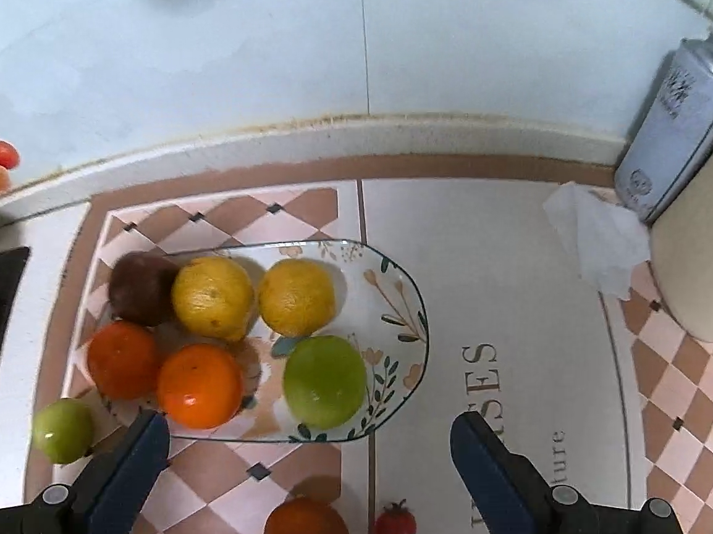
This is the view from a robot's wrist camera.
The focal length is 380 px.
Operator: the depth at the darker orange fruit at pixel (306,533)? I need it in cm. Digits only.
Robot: 20.1
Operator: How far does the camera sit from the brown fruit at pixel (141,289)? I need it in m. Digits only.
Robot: 0.265
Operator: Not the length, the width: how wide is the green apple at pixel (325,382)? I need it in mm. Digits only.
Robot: 53
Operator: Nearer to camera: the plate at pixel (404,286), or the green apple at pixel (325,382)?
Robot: green apple
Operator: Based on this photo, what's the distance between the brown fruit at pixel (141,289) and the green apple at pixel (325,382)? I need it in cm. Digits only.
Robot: 15.1
